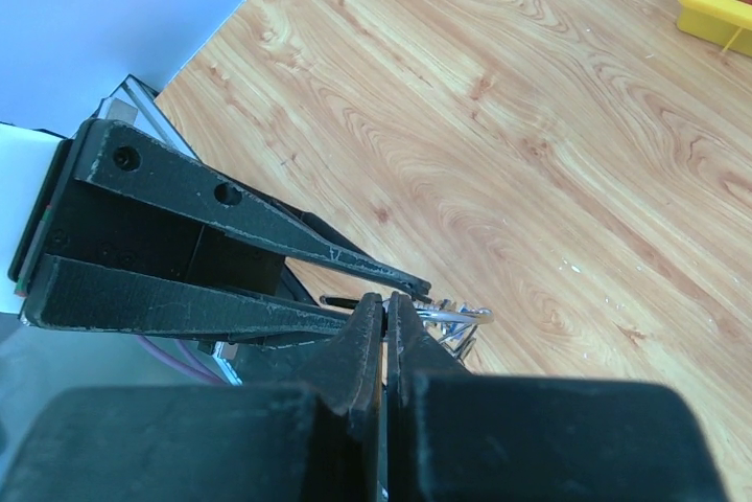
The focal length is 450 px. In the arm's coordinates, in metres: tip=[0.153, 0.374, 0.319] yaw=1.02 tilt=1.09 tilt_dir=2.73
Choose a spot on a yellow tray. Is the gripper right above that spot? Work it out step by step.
Yellow tray: at (749, 30)
Spot straight below the gripper: (462, 324)
Error right in the image ≈ 0.252 m
Error up in the image ≈ 0.238 m
Image right, in the arm's axes = (cos(yaw), sin(yaw)) = (cos(1.02), sin(1.02)) = (0.523, 0.852)
Image up, in the arm's axes = (-sin(yaw), cos(yaw)) = (-0.852, 0.523)
Move = error right × image right + error up × image up = 0.252 × (0.523, 0.852) + 0.238 × (-0.852, 0.523) = (-0.071, 0.339) m
New position = tip + move = (0.153, 0.374) + (-0.071, 0.339) = (0.082, 0.713) m
Distance to move = √((-0.071)² + 0.339²) = 0.346 m
Lined up (within 0.02 m)? 0.346 ≥ 0.02, so no
